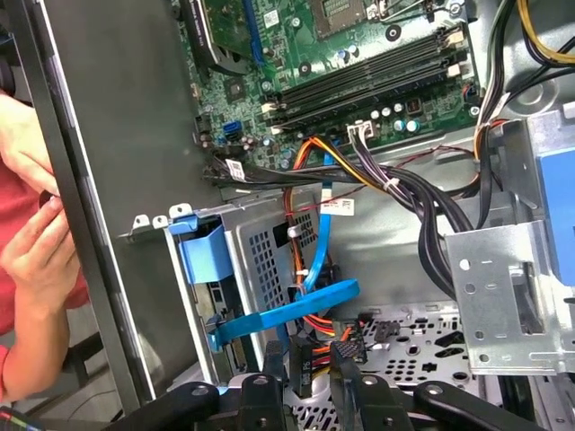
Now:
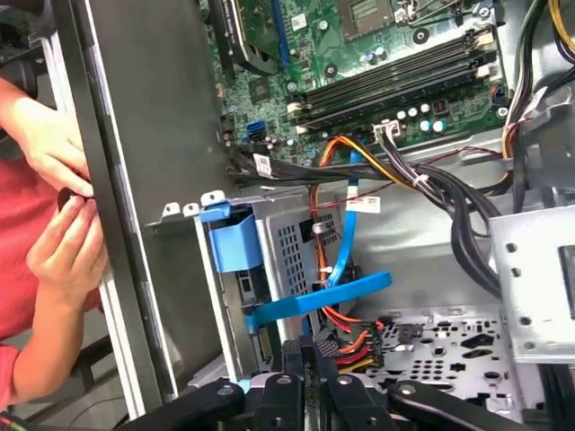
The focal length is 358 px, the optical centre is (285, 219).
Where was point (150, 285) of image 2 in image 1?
[124, 296]
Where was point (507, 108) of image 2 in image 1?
[478, 107]
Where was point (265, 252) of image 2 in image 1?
[235, 263]
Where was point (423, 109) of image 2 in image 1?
[396, 109]
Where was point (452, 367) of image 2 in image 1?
[424, 367]
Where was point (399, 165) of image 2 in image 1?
[370, 168]
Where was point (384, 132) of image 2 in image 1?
[357, 133]
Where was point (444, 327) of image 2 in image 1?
[421, 324]
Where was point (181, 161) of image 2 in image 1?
[154, 166]
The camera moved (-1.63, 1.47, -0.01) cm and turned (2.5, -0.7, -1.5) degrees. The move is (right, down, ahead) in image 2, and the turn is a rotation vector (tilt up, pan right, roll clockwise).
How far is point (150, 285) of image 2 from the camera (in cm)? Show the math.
Same point in image 1: (124, 296)
Lens distortion: small
Corrected for the turn = (124, 296) rotated by (-2.5, 0.7, 1.5) degrees = (125, 308)
Disparity in x = 125 - 150 = -25 px
Pixels from centre = 125 - 285 = -160 px
Depth = (focal length × move right - pixels from centre × move ahead) / disparity = (358 × (-1.63) - (-160) × (-0.01)) / (-25) = (-583.54 - 1.6) / (-25) = -585.14 / (-25) = 23.4 cm
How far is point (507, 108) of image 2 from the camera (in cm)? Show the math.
Same point in image 1: (478, 107)
Lens distortion: small
Corrected for the turn = (478, 107) rotated by (-2.5, 0.7, 1.5) degrees = (484, 128)
Disparity in x = 484 - 507 = -23 px
Pixels from centre = 484 - 285 = 199 px
Depth = (focal length × move right - pixels from centre × move ahead) / disparity = (358 × (-1.63) - 199 × (-0.01)) / (-23) = (-583.54 - (-1.99)) / (-23) = -581.55 / (-23) = 25.3 cm
